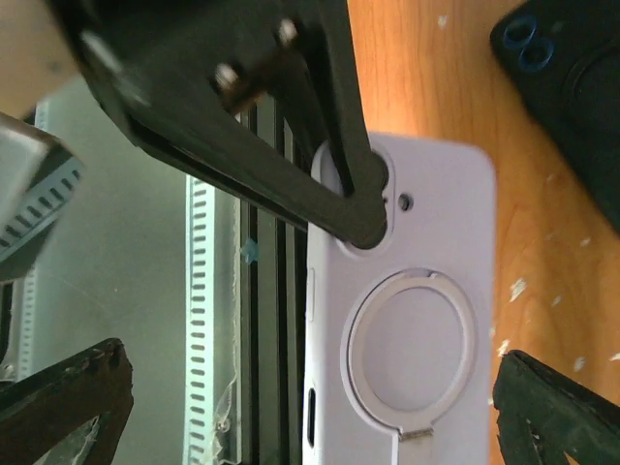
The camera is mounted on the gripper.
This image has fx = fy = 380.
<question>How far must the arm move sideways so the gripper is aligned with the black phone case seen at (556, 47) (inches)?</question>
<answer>5.1 inches right</answer>
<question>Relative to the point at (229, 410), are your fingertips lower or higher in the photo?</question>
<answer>higher</answer>
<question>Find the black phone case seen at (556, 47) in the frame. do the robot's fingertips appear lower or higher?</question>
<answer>lower</answer>
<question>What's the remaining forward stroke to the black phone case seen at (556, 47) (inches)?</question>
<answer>roughly 6.2 inches</answer>
